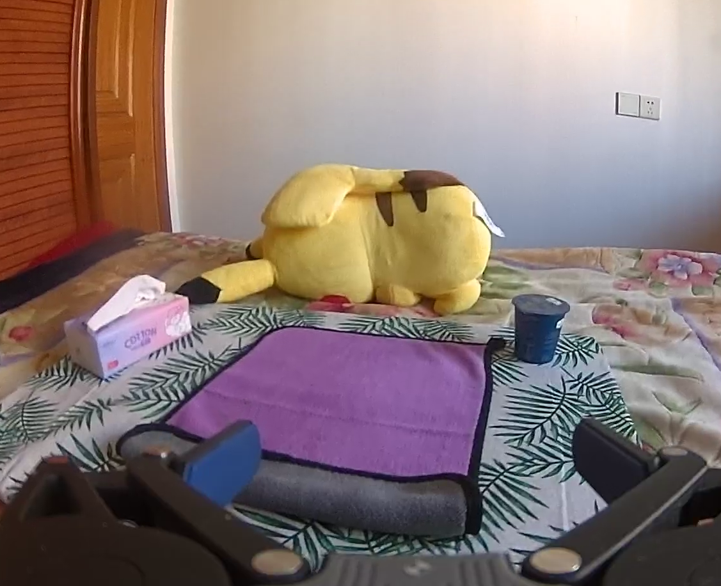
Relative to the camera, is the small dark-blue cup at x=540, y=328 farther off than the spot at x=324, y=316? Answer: Nope
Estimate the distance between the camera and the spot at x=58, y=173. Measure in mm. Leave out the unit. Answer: 886
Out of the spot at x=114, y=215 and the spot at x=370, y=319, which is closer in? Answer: spot at x=370, y=319
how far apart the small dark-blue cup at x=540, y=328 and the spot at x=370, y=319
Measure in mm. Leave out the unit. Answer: 240
